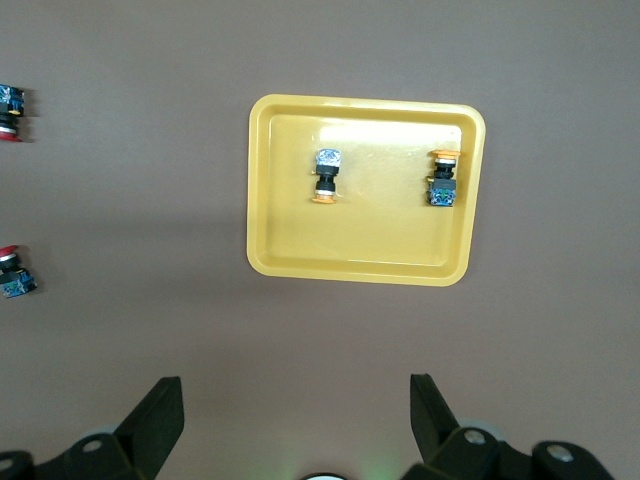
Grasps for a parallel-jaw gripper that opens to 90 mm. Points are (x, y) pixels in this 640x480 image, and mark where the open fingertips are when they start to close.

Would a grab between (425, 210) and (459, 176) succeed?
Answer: Yes

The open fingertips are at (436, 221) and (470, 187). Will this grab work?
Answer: No

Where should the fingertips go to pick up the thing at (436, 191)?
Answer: [[420, 177], [458, 179]]

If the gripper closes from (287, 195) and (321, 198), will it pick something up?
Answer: No

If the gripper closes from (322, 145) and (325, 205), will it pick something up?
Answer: Yes

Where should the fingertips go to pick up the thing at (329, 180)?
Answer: [[309, 174], [344, 177]]

